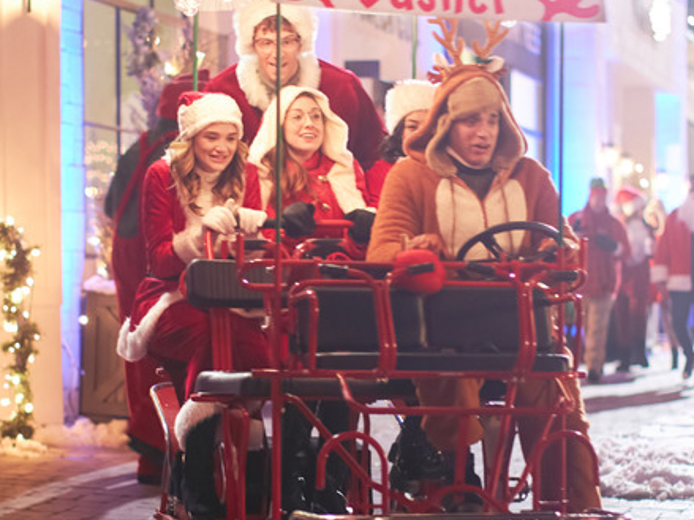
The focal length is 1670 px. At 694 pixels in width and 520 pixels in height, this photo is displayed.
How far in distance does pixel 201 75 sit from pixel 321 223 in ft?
10.5

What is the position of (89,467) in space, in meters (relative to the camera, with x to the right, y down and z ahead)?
(-1.46, 1.17, 9.44)

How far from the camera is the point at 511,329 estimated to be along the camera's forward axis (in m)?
4.61

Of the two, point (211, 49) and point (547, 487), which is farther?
point (211, 49)

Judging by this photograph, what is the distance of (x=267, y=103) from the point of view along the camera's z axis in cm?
685

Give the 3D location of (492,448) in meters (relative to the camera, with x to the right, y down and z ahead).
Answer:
(0.42, 0.54, 4.81)

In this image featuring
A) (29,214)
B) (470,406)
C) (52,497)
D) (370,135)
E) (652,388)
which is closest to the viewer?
(470,406)

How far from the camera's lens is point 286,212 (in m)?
5.10

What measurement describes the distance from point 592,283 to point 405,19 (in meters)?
3.98

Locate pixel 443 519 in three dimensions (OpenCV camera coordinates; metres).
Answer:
(0.25, 0.67, 4.28)

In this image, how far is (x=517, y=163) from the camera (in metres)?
5.15

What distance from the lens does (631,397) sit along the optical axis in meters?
14.7

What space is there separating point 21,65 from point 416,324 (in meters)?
6.98

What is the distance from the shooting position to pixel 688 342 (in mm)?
16847

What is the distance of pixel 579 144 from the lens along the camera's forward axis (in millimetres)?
29533

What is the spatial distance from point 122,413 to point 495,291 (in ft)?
21.4

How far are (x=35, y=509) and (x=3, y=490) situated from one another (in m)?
0.70

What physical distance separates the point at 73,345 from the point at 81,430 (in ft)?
2.93

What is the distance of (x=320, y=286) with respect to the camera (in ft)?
15.0

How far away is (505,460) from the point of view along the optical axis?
4.69 m

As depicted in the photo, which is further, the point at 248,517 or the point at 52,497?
the point at 52,497

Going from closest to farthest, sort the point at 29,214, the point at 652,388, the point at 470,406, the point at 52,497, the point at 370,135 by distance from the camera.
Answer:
the point at 470,406 < the point at 370,135 < the point at 52,497 < the point at 29,214 < the point at 652,388

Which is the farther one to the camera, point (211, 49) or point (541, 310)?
point (211, 49)
